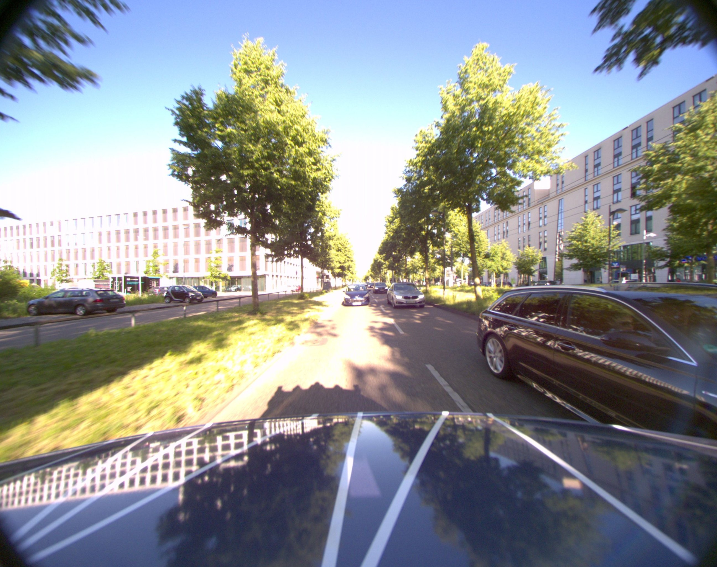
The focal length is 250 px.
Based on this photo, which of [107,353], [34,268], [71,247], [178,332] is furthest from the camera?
[34,268]

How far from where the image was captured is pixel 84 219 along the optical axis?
58.2 meters

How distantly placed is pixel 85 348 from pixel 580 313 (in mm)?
9879

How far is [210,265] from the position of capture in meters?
40.1

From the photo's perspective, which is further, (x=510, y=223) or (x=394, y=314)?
(x=510, y=223)

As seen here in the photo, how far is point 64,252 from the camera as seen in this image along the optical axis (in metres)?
59.7

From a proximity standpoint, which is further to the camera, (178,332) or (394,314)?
(394,314)

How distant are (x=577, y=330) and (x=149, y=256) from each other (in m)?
67.7

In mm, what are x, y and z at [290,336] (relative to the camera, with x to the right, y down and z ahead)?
(-2111, 1533, 7681)

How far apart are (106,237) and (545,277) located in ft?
331

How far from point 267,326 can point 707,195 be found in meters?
21.4

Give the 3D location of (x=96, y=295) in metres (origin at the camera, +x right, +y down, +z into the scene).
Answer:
(-14.51, 0.53, 13.86)

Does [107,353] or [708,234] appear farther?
[708,234]

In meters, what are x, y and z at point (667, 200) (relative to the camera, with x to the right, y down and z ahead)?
(14.48, -4.06, 11.86)

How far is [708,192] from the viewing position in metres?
11.4

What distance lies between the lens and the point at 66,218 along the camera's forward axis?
59152 mm

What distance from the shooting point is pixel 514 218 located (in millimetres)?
68804

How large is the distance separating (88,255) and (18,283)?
172 ft

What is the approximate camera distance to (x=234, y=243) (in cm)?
4679

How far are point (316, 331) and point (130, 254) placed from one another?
65.2 m

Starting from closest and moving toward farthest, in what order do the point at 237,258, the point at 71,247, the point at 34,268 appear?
1. the point at 237,258
2. the point at 71,247
3. the point at 34,268

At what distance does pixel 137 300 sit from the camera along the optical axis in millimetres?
20702

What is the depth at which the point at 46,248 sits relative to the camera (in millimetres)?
61177
